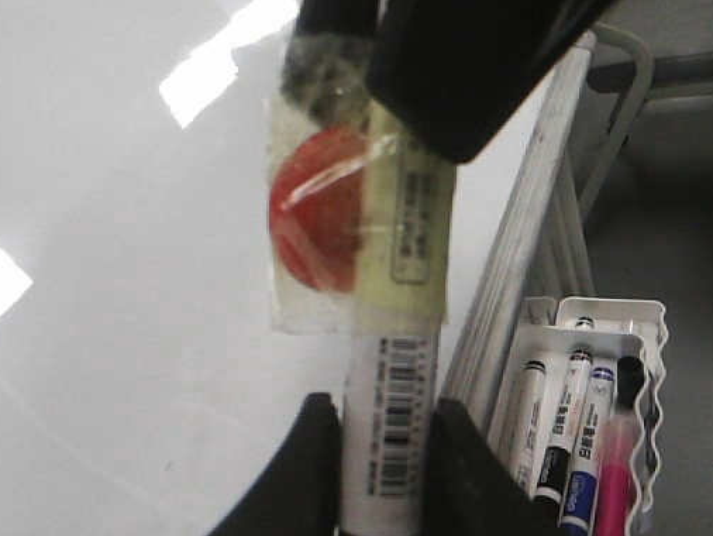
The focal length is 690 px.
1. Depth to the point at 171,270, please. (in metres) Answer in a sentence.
The picture puts the point at 171,270 at a depth of 0.24 m.
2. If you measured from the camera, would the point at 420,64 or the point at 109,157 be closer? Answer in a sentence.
The nearer to the camera, of the point at 420,64 and the point at 109,157, is the point at 420,64.
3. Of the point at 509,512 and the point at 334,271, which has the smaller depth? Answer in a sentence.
Between the point at 334,271 and the point at 509,512, the nearer to the camera turns out to be the point at 509,512.
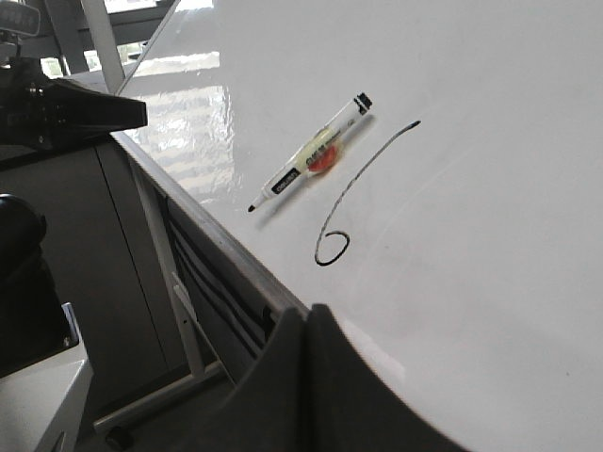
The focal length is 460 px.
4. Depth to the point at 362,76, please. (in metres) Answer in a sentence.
The picture puts the point at 362,76 at a depth of 0.41 m.
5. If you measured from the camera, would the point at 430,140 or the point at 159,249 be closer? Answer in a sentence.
The nearer to the camera, of the point at 430,140 and the point at 159,249, is the point at 430,140.
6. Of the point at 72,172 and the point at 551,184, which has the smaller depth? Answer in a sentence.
Between the point at 551,184 and the point at 72,172, the nearer to the camera turns out to be the point at 551,184.
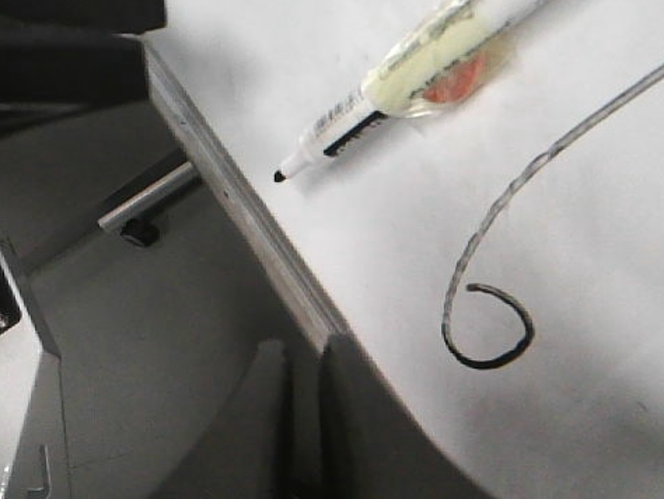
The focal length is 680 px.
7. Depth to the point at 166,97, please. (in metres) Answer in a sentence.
The picture puts the point at 166,97 at a depth of 0.34 m.
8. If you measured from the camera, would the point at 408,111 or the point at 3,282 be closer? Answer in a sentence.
The nearer to the camera, of the point at 408,111 and the point at 3,282, is the point at 408,111.
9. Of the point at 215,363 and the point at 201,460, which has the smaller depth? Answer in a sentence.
Between the point at 201,460 and the point at 215,363, the nearer to the camera turns out to be the point at 201,460.
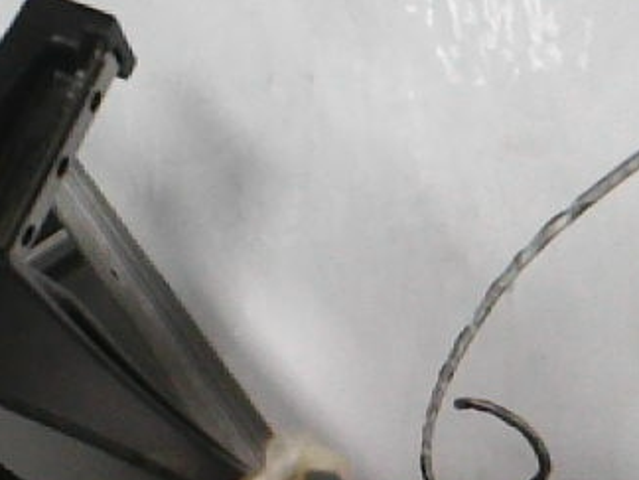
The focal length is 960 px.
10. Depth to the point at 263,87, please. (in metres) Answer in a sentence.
The picture puts the point at 263,87 at a depth of 0.27 m.
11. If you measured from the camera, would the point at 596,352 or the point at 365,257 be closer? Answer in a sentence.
The nearer to the camera, of the point at 596,352 and the point at 365,257, is the point at 596,352.
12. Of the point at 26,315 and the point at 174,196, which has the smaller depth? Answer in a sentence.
Between the point at 174,196 and the point at 26,315, the nearer to the camera turns out to be the point at 26,315.
